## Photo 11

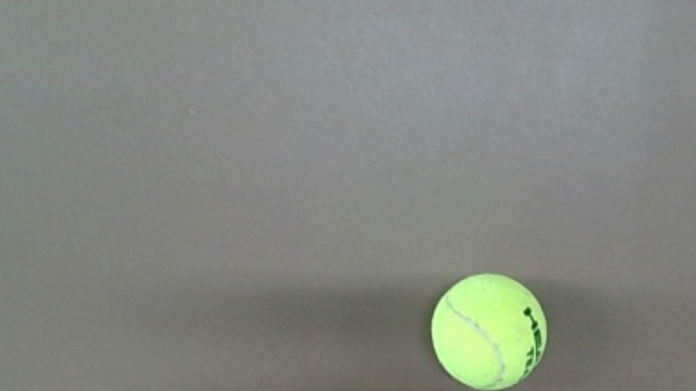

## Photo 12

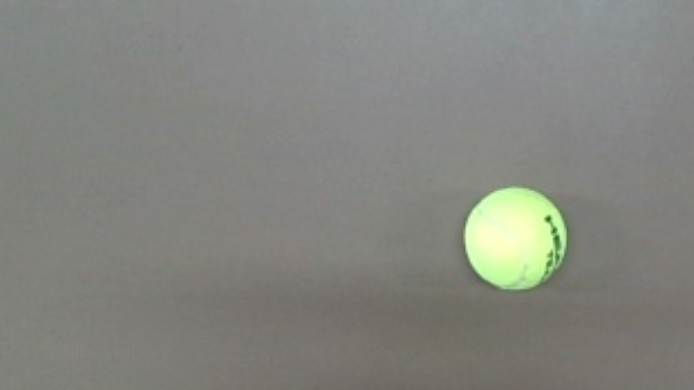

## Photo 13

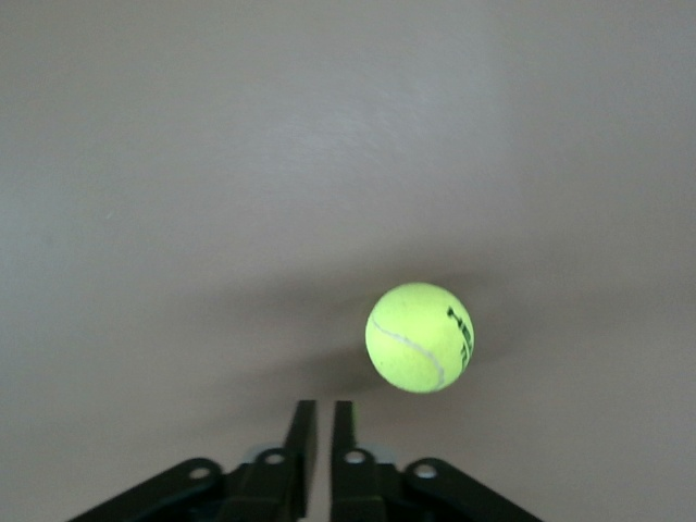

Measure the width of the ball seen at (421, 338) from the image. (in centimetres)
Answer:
6.6 cm
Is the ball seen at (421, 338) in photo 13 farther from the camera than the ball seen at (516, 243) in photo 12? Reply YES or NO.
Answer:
NO
